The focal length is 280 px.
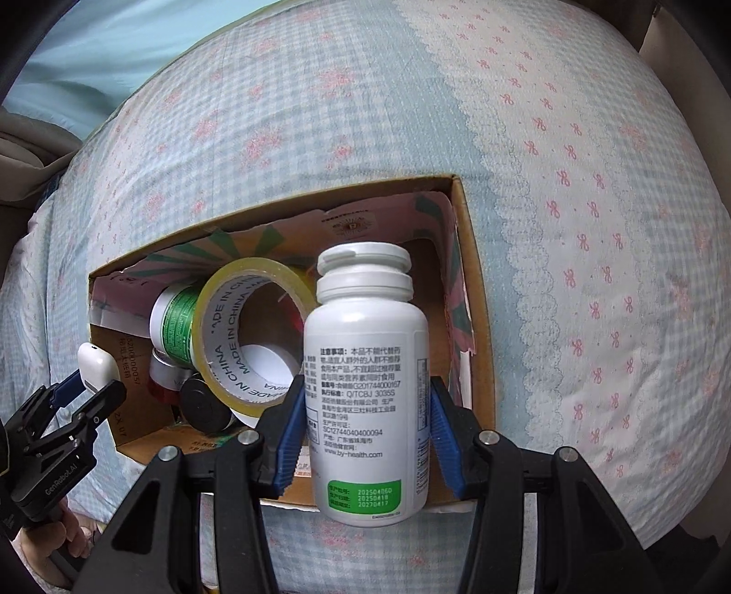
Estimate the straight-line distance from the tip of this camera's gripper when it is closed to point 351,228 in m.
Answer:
0.10

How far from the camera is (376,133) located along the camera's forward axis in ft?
0.70

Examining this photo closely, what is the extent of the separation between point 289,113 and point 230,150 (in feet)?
0.25

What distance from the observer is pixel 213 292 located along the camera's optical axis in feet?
0.51

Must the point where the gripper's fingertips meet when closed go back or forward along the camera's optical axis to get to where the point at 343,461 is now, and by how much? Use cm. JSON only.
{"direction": "back", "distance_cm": 4.6}

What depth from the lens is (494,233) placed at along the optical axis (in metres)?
0.20

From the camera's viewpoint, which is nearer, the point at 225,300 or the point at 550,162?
the point at 225,300

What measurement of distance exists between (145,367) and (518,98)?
0.48 metres

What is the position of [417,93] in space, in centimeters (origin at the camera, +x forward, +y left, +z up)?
(20.6, -5.0, 21.2)

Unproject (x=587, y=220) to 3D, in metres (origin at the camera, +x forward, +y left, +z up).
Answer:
(0.185, -0.201, 0.085)

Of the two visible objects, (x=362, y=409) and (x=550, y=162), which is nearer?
(x=362, y=409)

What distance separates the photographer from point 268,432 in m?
0.08

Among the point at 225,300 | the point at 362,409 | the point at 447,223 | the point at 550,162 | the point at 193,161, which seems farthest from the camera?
the point at 193,161

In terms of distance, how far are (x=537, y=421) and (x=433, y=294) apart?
0.15 m

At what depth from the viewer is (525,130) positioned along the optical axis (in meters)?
0.19

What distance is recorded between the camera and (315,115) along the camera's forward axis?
0.732 ft

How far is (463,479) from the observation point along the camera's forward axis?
0.06 metres

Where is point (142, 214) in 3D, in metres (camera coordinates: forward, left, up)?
(0.268, 0.300, 0.132)

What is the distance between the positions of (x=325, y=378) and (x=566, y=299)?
215mm

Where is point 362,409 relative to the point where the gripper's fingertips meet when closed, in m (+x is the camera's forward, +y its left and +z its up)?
(-0.047, 0.002, 0.007)

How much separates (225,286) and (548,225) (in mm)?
252

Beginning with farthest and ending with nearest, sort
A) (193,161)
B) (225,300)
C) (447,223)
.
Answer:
(193,161)
(225,300)
(447,223)

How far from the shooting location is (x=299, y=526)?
23.1 centimetres

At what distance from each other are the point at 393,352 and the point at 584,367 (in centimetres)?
21.8

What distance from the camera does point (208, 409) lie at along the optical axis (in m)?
0.20

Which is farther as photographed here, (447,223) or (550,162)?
(550,162)

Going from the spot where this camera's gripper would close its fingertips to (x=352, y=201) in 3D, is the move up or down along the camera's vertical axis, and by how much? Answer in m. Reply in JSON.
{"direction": "up", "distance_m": 0.092}
